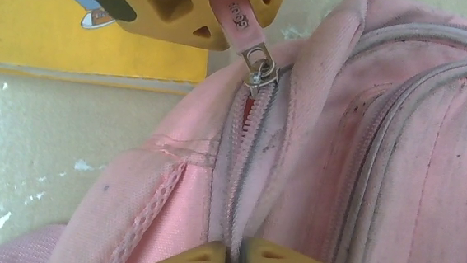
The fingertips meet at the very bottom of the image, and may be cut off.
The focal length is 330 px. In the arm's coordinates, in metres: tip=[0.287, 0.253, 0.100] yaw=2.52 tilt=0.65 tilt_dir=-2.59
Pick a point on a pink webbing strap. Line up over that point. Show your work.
Pink webbing strap: at (25, 255)
Where the gripper would land: (193, 218)
Error right in the image: about -0.080 m
Error up in the image: about -0.014 m
Image right, in the arm's axes = (cos(yaw), sin(yaw)) = (cos(2.52), sin(2.52)) = (-0.813, 0.582)
Image up, in the arm's axes = (-sin(yaw), cos(yaw)) = (-0.582, -0.813)
Move = error right * image right + error up * image up = -0.080 * (-0.813, 0.582) + (-0.014) * (-0.582, -0.813) = (0.073, -0.035) m
Goal = tip + move = (0.287, 0.253) + (0.073, -0.035) = (0.360, 0.218) m
Distance to move = sqrt(0.073^2 + (-0.035)^2) = 0.081 m
Already lined up (within 0.02 m)? 0.081 >= 0.02, so no
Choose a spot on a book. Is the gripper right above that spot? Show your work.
Book: at (40, 25)
Where the gripper would land: (193, 218)
Error right in the image: about -0.079 m
Error up in the image: about 0.095 m
Image right, in the arm's axes = (cos(yaw), sin(yaw)) = (cos(2.52), sin(2.52)) = (-0.813, 0.582)
Image up, in the arm's axes = (-sin(yaw), cos(yaw)) = (-0.582, -0.813)
Move = error right * image right + error up * image up = -0.079 * (-0.813, 0.582) + 0.095 * (-0.582, -0.813) = (0.009, -0.123) m
Goal = tip + move = (0.287, 0.253) + (0.009, -0.123) = (0.296, 0.130) m
Distance to move = sqrt(0.009^2 + (-0.123)^2) = 0.123 m
Lined up (within 0.02 m)? 0.123 >= 0.02, so no
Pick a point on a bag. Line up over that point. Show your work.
Bag: at (361, 163)
Where the gripper would land: (193, 218)
Error right in the image: about 0.045 m
Error up in the image: about 0.027 m
Image right, in the arm's axes = (cos(yaw), sin(yaw)) = (cos(2.52), sin(2.52)) = (-0.813, 0.582)
Image up, in the arm's axes = (-sin(yaw), cos(yaw)) = (-0.582, -0.813)
Move = error right * image right + error up * image up = 0.045 * (-0.813, 0.582) + 0.027 * (-0.582, -0.813) = (-0.052, 0.004) m
Goal = tip + move = (0.287, 0.253) + (-0.052, 0.004) = (0.235, 0.257) m
Distance to move = sqrt((-0.052)^2 + 0.004^2) = 0.052 m
Already lined up (within 0.02 m)? 0.052 >= 0.02, so no
